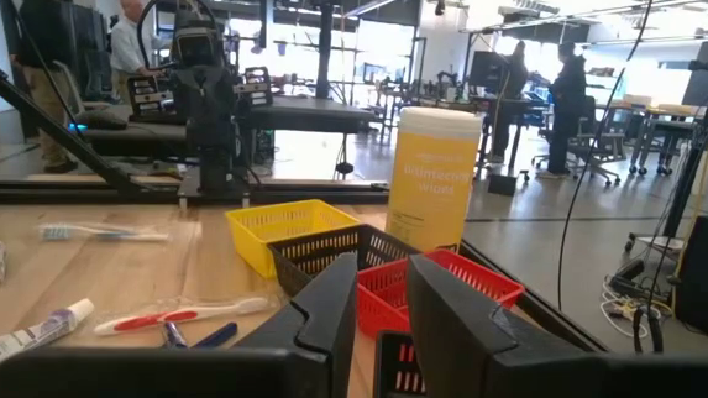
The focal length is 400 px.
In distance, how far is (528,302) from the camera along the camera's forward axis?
468mm

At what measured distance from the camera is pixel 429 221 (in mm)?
515

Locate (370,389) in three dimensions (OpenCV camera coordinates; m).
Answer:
(0.013, 0.159, 0.331)

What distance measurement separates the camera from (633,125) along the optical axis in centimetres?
423.9

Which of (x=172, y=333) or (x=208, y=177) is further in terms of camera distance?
(x=208, y=177)

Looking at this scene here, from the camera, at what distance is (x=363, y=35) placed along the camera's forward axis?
420.4cm

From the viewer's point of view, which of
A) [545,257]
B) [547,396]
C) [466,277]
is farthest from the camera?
[545,257]

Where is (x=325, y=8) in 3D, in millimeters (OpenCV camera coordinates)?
(-103, -691, 1449)

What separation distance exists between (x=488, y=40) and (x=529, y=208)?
1967 millimetres

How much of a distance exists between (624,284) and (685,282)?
0.343m

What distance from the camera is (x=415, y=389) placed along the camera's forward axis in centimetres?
29.0

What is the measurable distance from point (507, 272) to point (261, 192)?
0.462 meters

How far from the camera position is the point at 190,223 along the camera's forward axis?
2.058 ft

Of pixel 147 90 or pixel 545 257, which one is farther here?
pixel 545 257

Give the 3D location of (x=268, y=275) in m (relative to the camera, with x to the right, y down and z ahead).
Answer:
(-0.102, 0.091, 0.481)

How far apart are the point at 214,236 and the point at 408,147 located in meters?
0.308

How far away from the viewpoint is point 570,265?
8.413ft

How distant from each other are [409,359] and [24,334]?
12.55 inches

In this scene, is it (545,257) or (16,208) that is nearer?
(16,208)

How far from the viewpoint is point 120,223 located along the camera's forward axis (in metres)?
0.602

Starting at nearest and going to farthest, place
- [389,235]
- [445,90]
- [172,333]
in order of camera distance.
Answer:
1. [172,333]
2. [389,235]
3. [445,90]

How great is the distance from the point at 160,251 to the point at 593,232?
343.8cm

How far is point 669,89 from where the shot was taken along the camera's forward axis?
13.069ft
